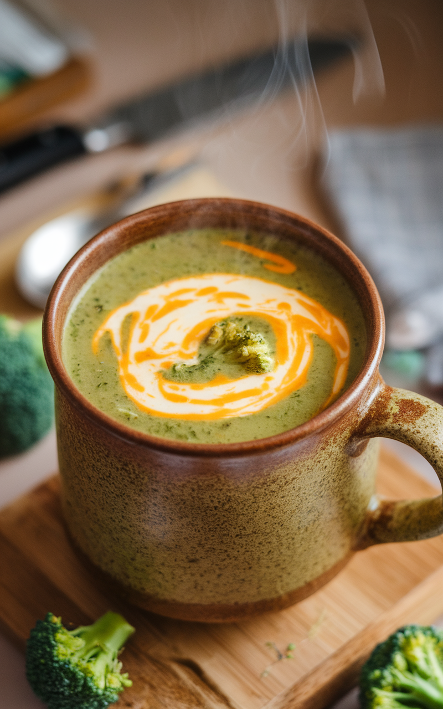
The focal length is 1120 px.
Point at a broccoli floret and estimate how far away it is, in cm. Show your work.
Position in the image: (242, 345)
Edges: (212, 326), (273, 366)
Span in pixels = √((273 − 212)² + (366 − 326)²) = 73 px
Real span ≈ 1.8 cm
Distance = focal length × real span / span in pixels = 1120 × 1.8 / 73 = 27.6 cm
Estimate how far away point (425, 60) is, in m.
0.531
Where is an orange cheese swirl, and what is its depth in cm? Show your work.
Position in the image: (190, 324)
Edges: (95, 349), (348, 339)
Span in pixels = √((348 − 95)² + (349 − 339)²) = 253 px
Real span ≈ 6.6 cm
Distance = focal length × real span / span in pixels = 1120 × 6.6 / 253 = 29.2 cm
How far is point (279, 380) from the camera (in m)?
0.280
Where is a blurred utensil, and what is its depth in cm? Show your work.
Position in the image: (76, 235)
Edges: (15, 281), (192, 162)
Span in pixels = √((192 − 15)² + (281 − 162)²) = 213 px
Real span ≈ 8.2 cm
Distance = focal length × real span / span in pixels = 1120 × 8.2 / 213 = 43.1 cm
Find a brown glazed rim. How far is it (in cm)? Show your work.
Position in the image: (202, 220)
Edges: (49, 303), (381, 308)
Span in pixels = √((381 − 49)² + (308 − 303)²) = 332 px
Real span ≈ 8.7 cm
Distance = focal length × real span / span in pixels = 1120 × 8.7 / 332 = 29.3 cm
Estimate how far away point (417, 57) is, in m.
0.530
